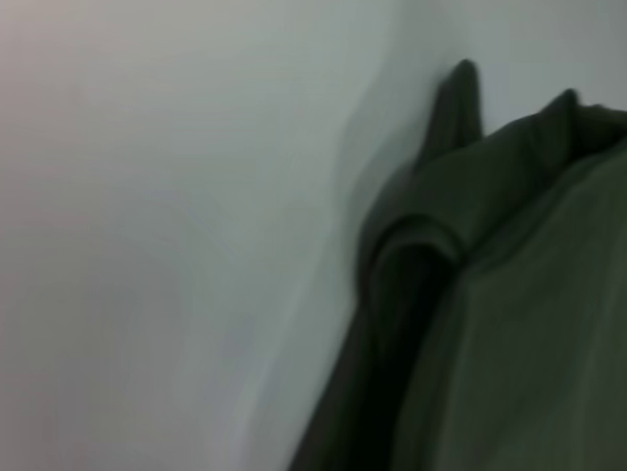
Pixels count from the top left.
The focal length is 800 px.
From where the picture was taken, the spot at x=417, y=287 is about nine inches away.
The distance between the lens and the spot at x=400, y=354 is nine inches.
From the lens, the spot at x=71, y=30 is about six inches away.
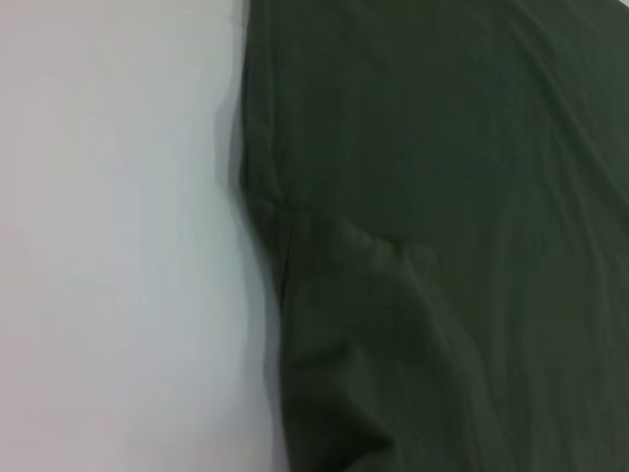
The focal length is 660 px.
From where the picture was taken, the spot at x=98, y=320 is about eight inches away.
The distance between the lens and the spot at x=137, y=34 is eleven inches.
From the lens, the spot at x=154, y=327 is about nine inches away.
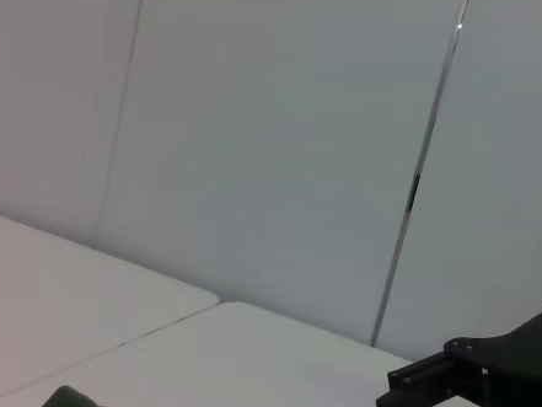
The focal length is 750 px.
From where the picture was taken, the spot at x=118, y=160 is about thirty-six inches away.
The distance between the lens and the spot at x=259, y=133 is thirty-three inches.
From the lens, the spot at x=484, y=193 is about twenty-nine inches away.
